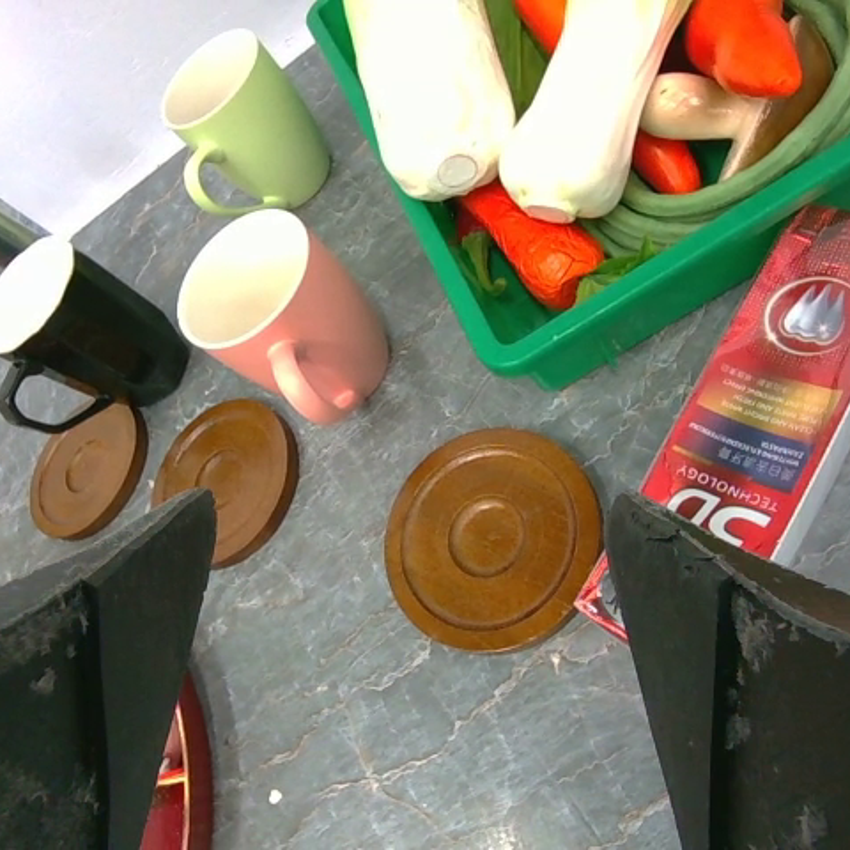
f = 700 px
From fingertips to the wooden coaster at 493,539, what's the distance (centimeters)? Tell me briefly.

Something like 19.0 cm.

